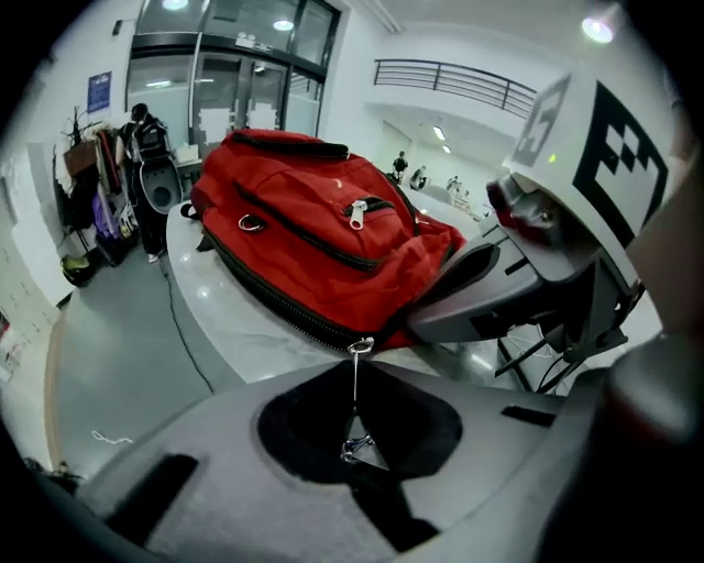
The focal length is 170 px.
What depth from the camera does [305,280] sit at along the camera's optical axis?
0.14 m

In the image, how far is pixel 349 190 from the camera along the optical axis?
18.8 cm

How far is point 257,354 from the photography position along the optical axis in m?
0.11

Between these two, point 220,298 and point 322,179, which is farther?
point 322,179

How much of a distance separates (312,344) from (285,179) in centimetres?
17.9

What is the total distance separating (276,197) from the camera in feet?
0.53

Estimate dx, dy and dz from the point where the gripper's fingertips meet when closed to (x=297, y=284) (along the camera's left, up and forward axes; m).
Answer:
(0.056, 0.051, 0.031)

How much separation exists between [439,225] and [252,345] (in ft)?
1.06

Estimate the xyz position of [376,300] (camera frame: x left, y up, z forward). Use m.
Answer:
(-0.019, -0.015, 0.127)

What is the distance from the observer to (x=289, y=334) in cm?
12.4

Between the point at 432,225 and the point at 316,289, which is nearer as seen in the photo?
the point at 316,289

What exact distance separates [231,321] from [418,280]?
0.18 m

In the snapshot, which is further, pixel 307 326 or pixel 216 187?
pixel 216 187

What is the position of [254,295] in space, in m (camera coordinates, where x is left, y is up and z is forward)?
(0.089, -0.013, 0.139)

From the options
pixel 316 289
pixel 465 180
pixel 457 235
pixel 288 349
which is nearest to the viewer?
pixel 288 349

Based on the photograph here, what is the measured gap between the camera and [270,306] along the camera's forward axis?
13.3 cm

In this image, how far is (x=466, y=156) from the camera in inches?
170.43

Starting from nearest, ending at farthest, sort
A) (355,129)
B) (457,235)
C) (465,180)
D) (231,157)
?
(231,157), (457,235), (355,129), (465,180)

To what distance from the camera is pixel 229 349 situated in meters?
0.10

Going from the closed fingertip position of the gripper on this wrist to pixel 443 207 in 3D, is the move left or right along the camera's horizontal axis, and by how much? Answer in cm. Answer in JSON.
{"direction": "right", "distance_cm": 45.2}

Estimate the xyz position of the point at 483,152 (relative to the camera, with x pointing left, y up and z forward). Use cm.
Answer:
(-434.0, 428.7, 381.3)

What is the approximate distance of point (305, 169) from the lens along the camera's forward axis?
221 millimetres

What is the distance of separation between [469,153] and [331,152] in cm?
707.3

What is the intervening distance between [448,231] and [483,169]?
7.11 metres

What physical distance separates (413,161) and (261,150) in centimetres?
739.7

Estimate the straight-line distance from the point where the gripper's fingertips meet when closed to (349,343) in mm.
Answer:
18
